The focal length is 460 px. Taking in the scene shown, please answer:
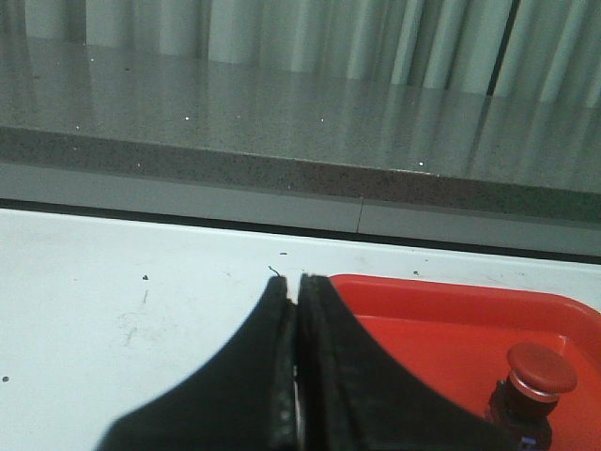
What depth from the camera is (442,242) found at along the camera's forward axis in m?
0.57

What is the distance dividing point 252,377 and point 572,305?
44.1 centimetres

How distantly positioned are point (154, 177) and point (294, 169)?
159mm

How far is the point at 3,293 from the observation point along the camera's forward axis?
394 mm

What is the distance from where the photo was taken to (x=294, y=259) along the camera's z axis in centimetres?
50.5

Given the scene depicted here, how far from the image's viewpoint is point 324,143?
58.3cm

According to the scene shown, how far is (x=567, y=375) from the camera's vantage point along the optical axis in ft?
0.88

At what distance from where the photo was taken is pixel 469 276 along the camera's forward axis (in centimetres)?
51.4

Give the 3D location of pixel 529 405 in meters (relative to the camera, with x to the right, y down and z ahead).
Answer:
(0.134, 0.118, 0.273)

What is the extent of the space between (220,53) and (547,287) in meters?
0.88

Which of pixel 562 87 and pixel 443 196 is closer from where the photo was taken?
pixel 443 196

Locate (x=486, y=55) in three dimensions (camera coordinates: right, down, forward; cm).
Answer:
(44.5, -35.6, 111.2)

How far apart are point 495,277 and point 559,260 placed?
0.12m

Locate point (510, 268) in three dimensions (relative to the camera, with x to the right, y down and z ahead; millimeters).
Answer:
(245, 74, 543)

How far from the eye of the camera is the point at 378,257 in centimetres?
53.1

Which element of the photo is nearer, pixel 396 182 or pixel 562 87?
pixel 396 182

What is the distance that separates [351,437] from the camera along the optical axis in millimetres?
62

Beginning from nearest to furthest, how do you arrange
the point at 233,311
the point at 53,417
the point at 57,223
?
1. the point at 53,417
2. the point at 233,311
3. the point at 57,223

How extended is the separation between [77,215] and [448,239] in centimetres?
44.4

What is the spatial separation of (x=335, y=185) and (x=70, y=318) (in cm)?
29.5

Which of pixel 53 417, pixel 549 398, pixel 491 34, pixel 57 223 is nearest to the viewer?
pixel 549 398

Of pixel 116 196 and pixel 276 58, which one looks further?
pixel 276 58

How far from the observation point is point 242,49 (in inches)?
43.52
